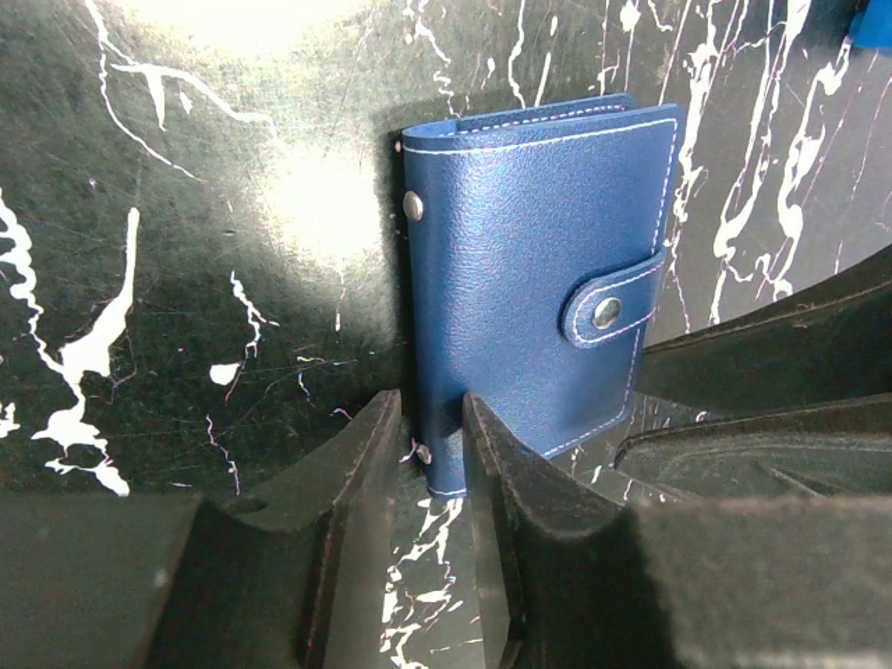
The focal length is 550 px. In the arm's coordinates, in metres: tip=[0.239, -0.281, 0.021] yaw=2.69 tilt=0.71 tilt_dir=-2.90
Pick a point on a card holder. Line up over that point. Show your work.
Card holder: pixel (537, 208)
Going straight down, the gripper lands at: (428, 405)
Gap right in the image ≈ 0.022 m
Gap up in the image ≈ 0.054 m
Image right, in the arm's axes = (cos(yaw), sin(yaw)) = (cos(2.69), sin(2.69)) = (-0.900, 0.436)
Image up, in the arm's axes = (-sin(yaw), cos(yaw)) = (-0.436, -0.900)
Move = gap right × image right + gap up × image up = 0.022 × (-0.900, 0.436) + 0.054 × (-0.436, -0.900) = (-0.043, -0.039) m
Goal = tip + move = (0.239, -0.281) + (-0.043, -0.039) = (0.196, -0.320) m
Length of the move = √((-0.043)² + (-0.039)²) = 0.058 m
Already lined up (within 0.02 m)? 0.058 ≥ 0.02, so no
